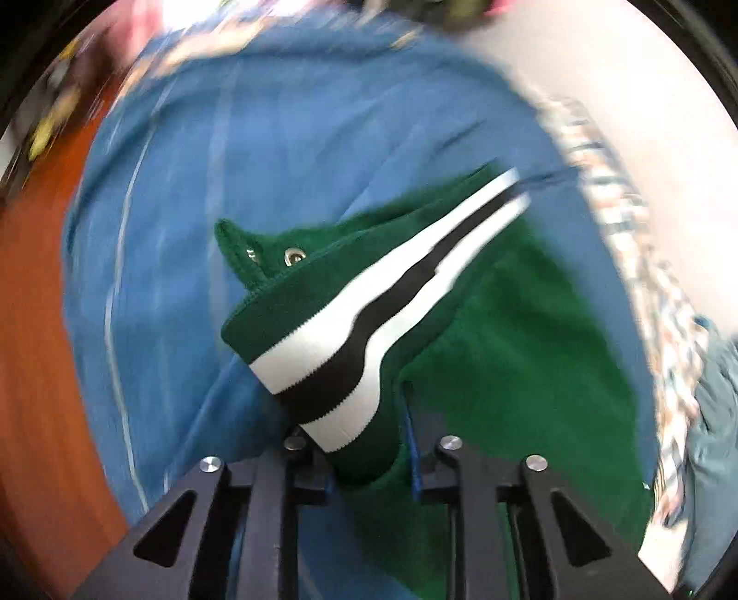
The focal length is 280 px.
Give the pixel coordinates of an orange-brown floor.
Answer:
[37,369]

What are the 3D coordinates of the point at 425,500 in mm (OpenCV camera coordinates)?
(15, 52, 65)

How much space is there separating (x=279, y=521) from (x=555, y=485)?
69mm

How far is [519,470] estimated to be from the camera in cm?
6.5

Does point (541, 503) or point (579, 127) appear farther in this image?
point (579, 127)

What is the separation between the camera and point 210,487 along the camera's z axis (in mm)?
55

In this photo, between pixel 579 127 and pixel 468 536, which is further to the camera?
pixel 579 127

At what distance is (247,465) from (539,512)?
8.1 centimetres

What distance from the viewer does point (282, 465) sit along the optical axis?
0.223 ft

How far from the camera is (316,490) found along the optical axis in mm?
66

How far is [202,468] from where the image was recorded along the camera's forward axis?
0.06 meters

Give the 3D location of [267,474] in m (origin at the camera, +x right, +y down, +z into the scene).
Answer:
(-0.028, 0.043, 0.063)

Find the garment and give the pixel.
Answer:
(517, 369)

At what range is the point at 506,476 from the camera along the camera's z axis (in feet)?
0.21

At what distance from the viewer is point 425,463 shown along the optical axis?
2.84 inches

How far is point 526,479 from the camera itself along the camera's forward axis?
58 mm

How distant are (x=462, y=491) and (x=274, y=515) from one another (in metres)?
0.04

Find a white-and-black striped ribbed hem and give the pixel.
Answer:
(369, 333)

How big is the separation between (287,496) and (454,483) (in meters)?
0.04

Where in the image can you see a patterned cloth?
(614, 222)
